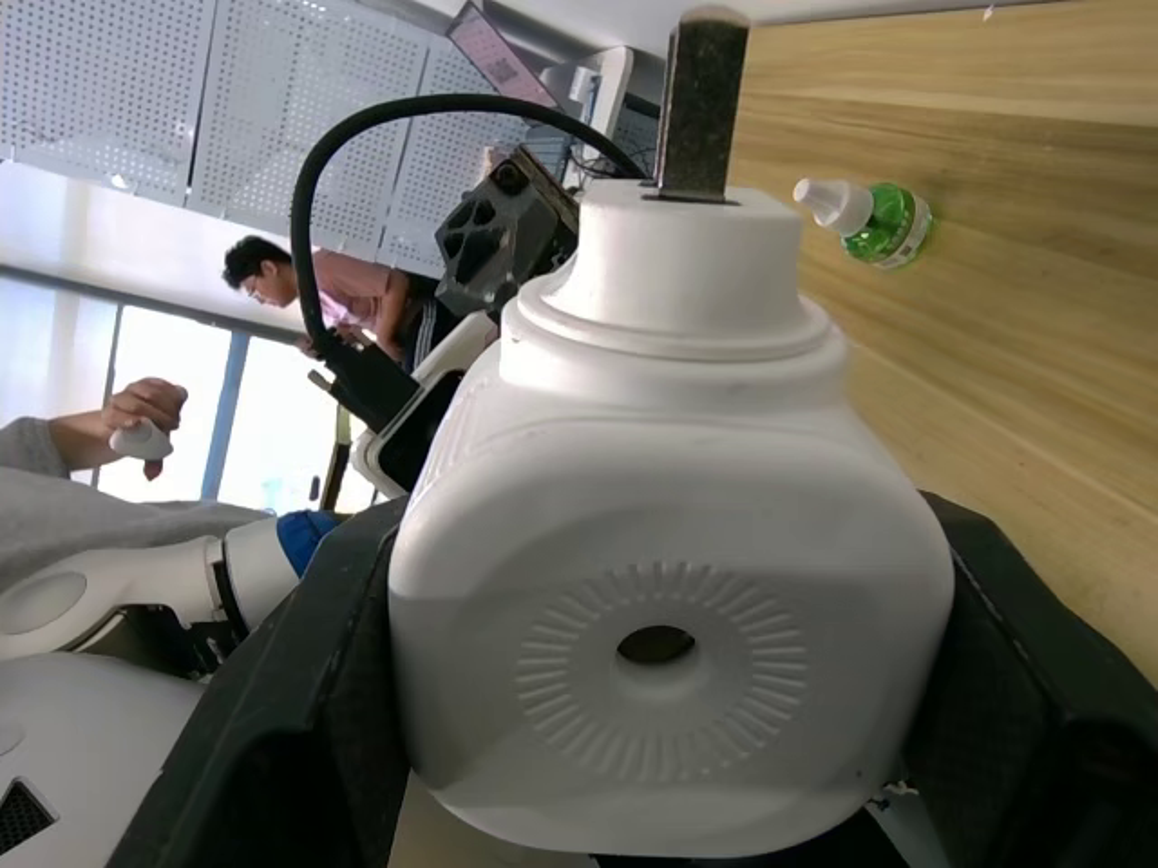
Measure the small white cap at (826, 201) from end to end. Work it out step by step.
Physical span ≈ 4.4 cm
Edge pixels: (794, 188), (868, 218)
Span in pixels = √((868 - 794)² + (218 - 188)²) = 80 px
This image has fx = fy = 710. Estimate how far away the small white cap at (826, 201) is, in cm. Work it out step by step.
Depth = focal length × physical span / span in pixels = 710 × 4.4 / 80 = 39.1 cm
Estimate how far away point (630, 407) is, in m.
0.07
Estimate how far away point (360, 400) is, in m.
0.23
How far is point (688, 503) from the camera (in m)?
0.06
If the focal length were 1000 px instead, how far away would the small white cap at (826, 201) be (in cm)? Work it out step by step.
Depth = focal length × physical span / span in pixels = 1000 × 4.4 / 80 = 55.0 cm
